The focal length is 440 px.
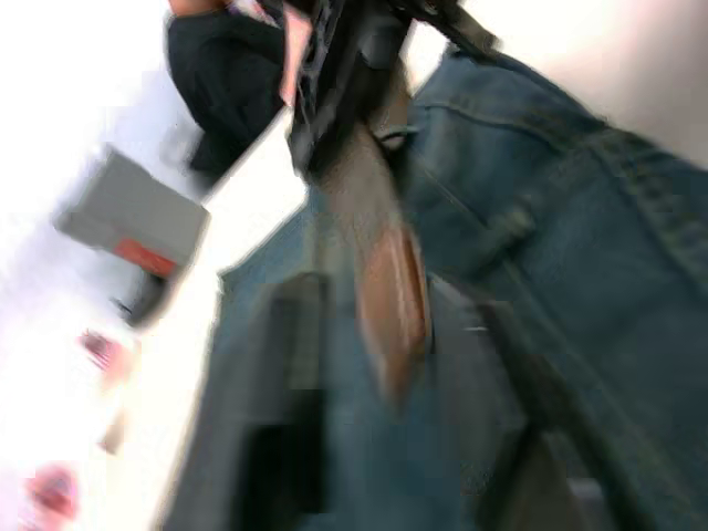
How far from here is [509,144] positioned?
0.783 feet

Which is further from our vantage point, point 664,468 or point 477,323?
point 664,468

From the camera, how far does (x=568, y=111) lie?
0.224m

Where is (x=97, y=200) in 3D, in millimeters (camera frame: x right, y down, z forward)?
(-333, -82, 564)

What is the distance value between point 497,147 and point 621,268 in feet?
0.346

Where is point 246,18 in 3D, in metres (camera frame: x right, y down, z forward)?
(-0.221, -0.505, 0.890)

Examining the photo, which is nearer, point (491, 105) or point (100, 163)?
point (491, 105)

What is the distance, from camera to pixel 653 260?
0.158 metres

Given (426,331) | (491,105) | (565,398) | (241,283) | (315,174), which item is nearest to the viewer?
(565,398)

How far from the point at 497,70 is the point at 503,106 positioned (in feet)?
0.139

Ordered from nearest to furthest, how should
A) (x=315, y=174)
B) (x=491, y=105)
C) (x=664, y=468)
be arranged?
(x=664, y=468) → (x=315, y=174) → (x=491, y=105)

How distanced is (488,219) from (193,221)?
52.5 centimetres

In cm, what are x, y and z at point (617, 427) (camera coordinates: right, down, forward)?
(8.6, 5.3, 14.1)

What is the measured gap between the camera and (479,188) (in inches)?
9.56

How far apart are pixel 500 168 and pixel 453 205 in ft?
0.108

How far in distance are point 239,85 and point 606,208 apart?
0.873 m

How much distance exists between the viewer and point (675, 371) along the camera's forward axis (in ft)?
0.445

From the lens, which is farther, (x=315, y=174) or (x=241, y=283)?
(x=241, y=283)

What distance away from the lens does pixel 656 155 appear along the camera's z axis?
7.06 inches

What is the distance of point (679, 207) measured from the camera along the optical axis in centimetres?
16.0

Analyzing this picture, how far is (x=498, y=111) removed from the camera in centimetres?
25.9

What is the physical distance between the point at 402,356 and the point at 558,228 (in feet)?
0.442

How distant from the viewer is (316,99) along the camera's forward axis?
164 mm
